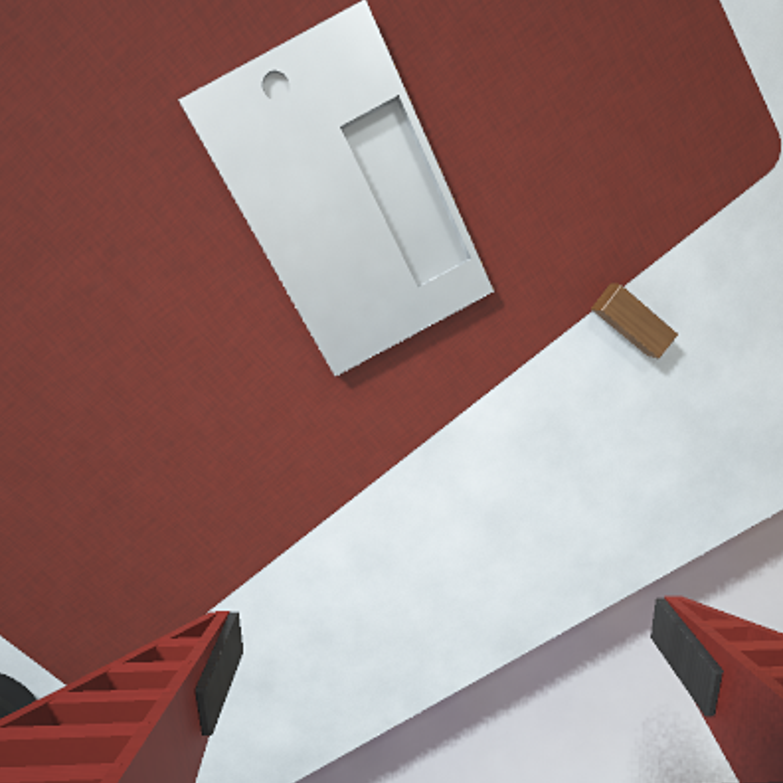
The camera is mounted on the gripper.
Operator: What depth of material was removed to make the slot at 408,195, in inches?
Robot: 0.4
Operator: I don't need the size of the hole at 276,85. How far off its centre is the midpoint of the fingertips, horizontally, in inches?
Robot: 6.9
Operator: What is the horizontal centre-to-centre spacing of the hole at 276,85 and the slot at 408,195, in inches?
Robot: 3.7
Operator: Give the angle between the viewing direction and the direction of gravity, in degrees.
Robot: 14
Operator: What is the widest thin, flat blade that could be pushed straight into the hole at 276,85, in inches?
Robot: 0.6
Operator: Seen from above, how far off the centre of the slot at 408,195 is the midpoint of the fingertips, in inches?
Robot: 4.5
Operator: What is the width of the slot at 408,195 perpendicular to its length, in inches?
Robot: 1.5
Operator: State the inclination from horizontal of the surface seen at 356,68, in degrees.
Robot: 0
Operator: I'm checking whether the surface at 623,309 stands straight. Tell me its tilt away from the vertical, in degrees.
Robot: 89
